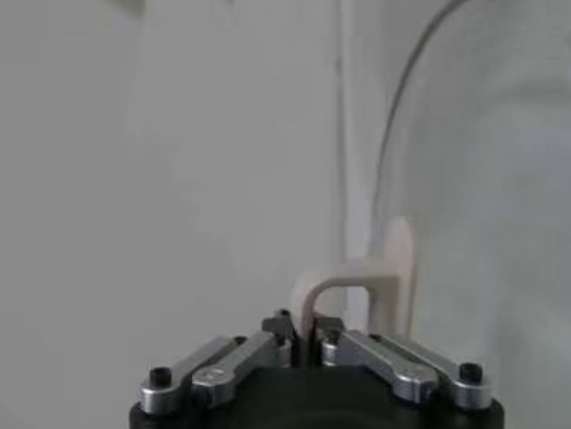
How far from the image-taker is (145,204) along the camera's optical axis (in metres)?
0.586

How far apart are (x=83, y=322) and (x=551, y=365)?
570mm

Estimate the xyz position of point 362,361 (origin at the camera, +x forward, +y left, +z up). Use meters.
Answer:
(0.186, -0.030, -0.058)

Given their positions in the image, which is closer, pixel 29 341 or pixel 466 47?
pixel 466 47

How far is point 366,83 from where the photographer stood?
46.7 cm

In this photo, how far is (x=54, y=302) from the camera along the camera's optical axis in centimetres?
60.6

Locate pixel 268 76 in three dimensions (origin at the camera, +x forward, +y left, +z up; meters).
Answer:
(0.563, 0.021, 0.165)

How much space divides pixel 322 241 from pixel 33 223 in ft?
1.207

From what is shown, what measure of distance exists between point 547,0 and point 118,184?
498 millimetres

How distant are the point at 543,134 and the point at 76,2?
511 mm

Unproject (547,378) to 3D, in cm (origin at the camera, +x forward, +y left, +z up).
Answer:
(21.0, -11.6, -7.2)

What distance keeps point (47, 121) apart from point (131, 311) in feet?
0.858

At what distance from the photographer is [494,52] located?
0.759ft

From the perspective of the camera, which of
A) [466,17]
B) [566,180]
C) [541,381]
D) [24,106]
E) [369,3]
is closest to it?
[566,180]

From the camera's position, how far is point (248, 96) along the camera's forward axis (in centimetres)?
56.6

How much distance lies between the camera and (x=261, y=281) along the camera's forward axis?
630mm

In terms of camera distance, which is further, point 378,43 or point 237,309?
point 237,309

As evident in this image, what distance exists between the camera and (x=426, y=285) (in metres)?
0.342

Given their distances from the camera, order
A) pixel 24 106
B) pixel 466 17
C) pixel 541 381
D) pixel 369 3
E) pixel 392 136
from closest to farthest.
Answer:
pixel 541 381
pixel 466 17
pixel 392 136
pixel 369 3
pixel 24 106

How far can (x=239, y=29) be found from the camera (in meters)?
0.545

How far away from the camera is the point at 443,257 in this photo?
1.019 feet

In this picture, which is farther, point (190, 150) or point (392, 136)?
point (190, 150)
